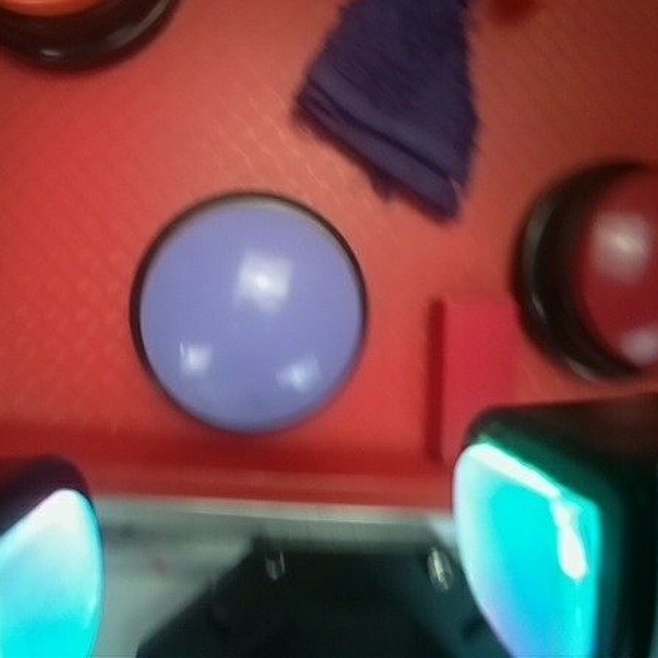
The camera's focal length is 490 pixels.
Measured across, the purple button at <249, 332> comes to 7.2 centimeters.
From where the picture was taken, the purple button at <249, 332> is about 15.3 centimeters away.
